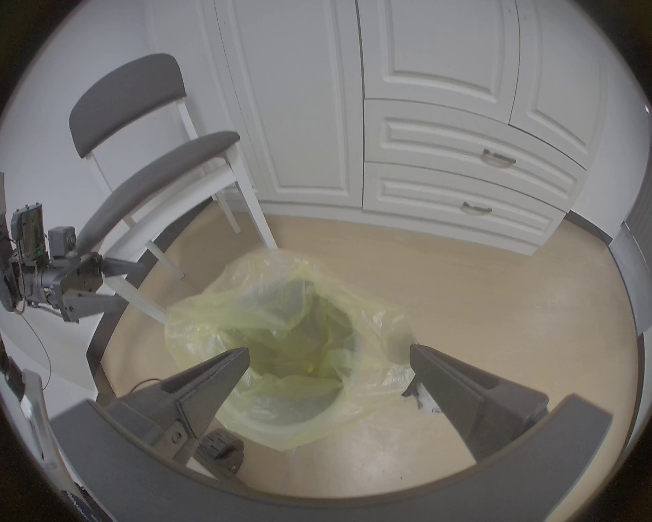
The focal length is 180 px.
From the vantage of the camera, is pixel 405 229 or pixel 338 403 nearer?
pixel 338 403

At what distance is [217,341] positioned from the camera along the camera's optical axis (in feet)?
0.751

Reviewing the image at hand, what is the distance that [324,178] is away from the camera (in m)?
0.588

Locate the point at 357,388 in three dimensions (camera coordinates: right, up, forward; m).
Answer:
(0.033, -0.135, 0.160)

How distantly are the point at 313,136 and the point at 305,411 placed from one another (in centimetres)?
64.3

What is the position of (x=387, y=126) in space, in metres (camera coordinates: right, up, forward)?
(0.166, 0.364, 0.391)

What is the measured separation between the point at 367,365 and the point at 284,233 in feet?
2.090

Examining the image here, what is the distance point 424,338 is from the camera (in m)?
0.411

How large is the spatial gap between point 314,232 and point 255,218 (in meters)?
0.335

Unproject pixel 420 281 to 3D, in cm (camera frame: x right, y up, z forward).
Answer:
(29.9, -6.4, 51.7)

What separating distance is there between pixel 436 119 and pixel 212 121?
0.753m

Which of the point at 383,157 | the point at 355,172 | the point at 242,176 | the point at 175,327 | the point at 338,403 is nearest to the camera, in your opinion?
the point at 338,403

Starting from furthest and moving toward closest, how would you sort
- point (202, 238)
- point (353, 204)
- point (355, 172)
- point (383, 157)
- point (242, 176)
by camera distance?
point (202, 238)
point (353, 204)
point (355, 172)
point (383, 157)
point (242, 176)

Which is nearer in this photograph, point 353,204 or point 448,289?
point 448,289

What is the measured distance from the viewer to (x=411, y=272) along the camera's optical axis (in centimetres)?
54.3

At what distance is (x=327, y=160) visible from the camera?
1.734ft

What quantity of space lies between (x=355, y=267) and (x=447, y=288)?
0.306 meters

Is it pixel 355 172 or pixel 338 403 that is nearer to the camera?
pixel 338 403

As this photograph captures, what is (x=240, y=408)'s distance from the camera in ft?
0.556

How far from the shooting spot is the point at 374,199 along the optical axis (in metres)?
0.592

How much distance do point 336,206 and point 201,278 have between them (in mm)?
625

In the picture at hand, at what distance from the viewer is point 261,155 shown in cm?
57.1

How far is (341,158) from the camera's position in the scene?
0.510 meters
